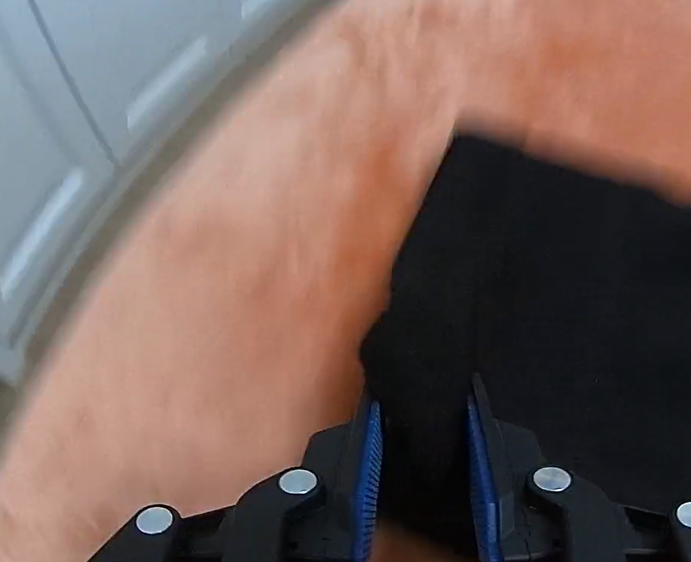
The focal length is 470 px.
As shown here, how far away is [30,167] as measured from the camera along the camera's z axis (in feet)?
2.18

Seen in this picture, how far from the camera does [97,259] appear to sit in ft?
2.80

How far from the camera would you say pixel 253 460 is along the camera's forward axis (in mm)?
161

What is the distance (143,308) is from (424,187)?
140 mm

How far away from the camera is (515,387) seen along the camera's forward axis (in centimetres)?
14.4

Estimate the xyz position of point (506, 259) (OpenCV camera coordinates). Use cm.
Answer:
(5.8, -0.8, 16.4)

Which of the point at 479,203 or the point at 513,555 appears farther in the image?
the point at 479,203

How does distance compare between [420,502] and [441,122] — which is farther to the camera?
[441,122]

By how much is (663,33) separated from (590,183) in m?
0.26

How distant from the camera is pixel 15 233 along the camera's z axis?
26.87 inches

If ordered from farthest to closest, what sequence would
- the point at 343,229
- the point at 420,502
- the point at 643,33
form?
the point at 643,33
the point at 343,229
the point at 420,502

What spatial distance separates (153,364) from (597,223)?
190 mm

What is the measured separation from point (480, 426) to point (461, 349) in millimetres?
55

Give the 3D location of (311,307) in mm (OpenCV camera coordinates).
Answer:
(-14, 10, 190)

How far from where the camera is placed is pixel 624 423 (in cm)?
13.3

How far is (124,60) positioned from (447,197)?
2.748 feet

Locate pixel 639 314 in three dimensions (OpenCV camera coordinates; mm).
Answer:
(107, 13, 149)

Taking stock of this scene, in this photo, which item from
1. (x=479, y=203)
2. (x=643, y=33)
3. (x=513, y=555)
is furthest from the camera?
(x=643, y=33)

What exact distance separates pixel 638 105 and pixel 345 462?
0.28 meters

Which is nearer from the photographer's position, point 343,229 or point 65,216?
point 343,229

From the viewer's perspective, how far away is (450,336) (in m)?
0.15

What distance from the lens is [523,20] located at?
0.956 ft

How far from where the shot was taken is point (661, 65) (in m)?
0.27
